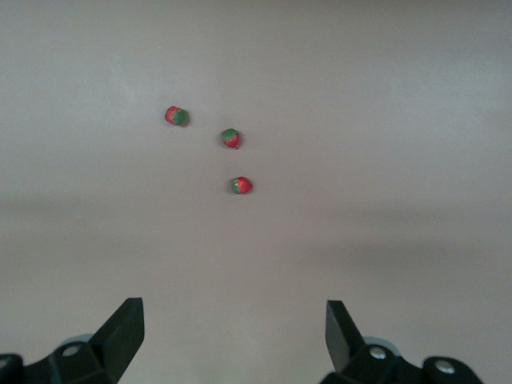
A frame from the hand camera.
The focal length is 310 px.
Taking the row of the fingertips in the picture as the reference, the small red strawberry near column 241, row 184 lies above it.
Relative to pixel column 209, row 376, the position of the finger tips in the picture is higher.
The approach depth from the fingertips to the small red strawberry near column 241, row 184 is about 39.7 cm.
